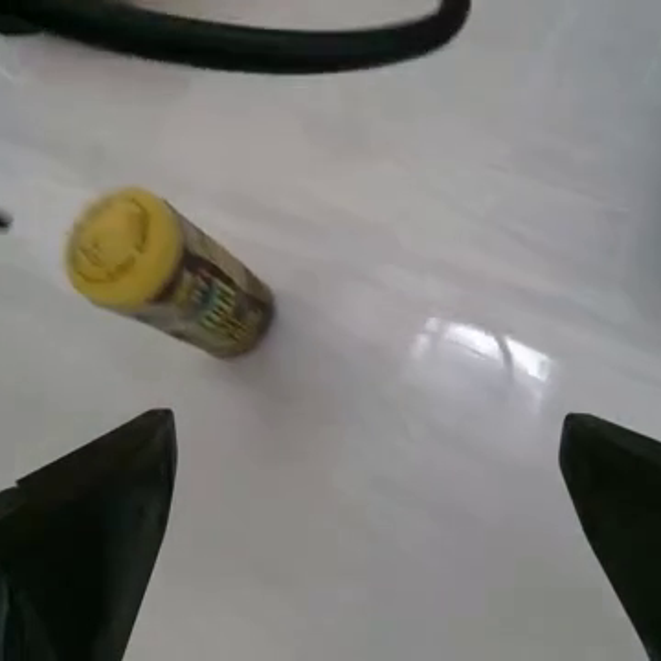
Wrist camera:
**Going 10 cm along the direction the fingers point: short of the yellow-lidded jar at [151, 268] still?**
Yep.

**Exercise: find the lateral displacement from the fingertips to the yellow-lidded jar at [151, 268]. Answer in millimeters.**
76 mm left, roughly.

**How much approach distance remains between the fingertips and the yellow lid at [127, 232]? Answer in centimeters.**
Looks like 13.3 cm.

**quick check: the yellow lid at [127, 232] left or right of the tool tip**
It's left for the yellow lid at [127, 232].

